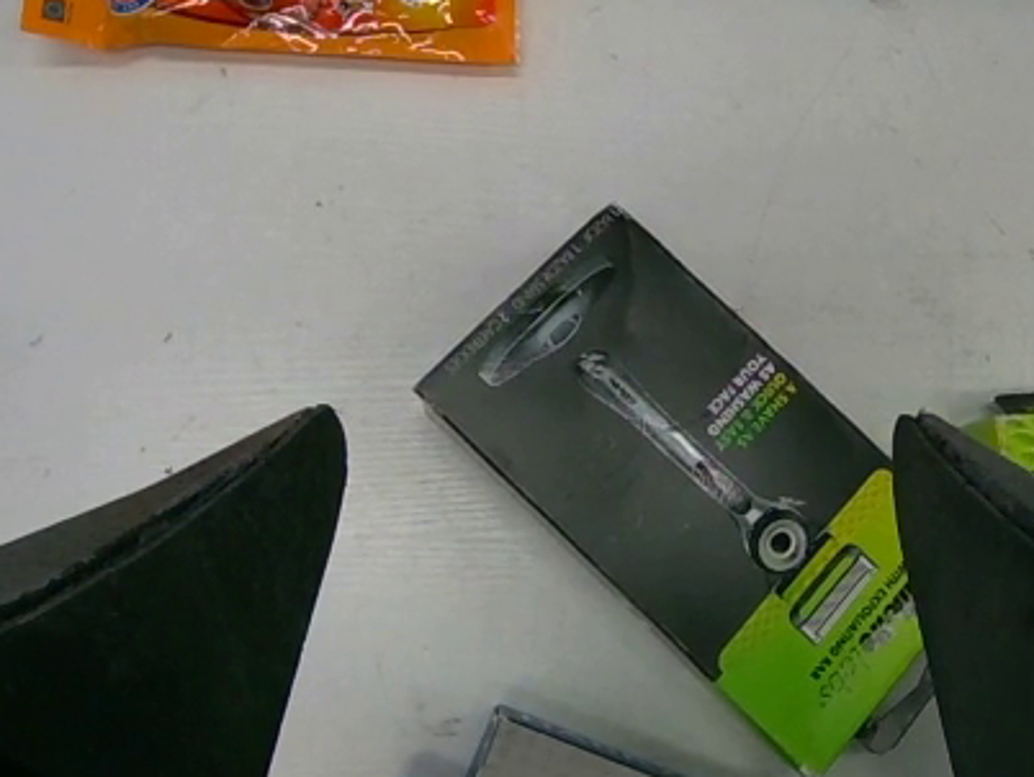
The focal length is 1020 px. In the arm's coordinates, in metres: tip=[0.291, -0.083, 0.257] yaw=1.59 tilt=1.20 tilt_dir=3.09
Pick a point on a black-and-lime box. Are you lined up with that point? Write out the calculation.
Black-and-lime box: at (618, 392)
Spot straight below the gripper: (555, 537)
Offset right in the picture ≈ 0.019 m
Offset up in the picture ≈ 0.049 m
Picture right, in the arm's axes = (cos(yaw), sin(yaw)) = (cos(1.59), sin(1.59)) = (-0.019, 1.000)
Picture up, in the arm's axes = (-sin(yaw), cos(yaw)) = (-1.000, -0.019)
Move = offset right × picture right + offset up × picture up = 0.019 × (-0.019, 1.000) + 0.049 × (-1.000, -0.019) = (-0.049, 0.018) m
New position = tip + move = (0.291, -0.083) + (-0.049, 0.018) = (0.242, -0.065) m
Distance to move = √((-0.049)² + 0.018²) = 0.052 m
Lined up (within 0.02 m)? 0.052 ≥ 0.02, so no
